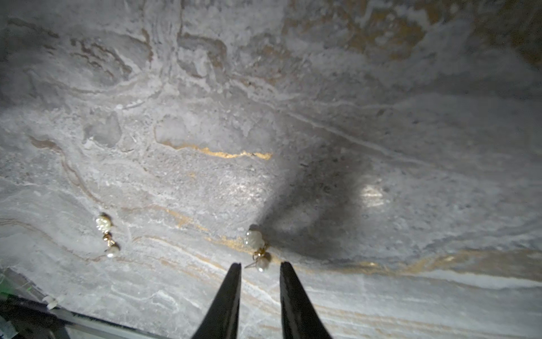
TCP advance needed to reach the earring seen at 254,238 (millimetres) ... 20
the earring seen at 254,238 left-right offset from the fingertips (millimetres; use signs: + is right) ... -6
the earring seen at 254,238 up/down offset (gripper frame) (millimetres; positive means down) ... -2
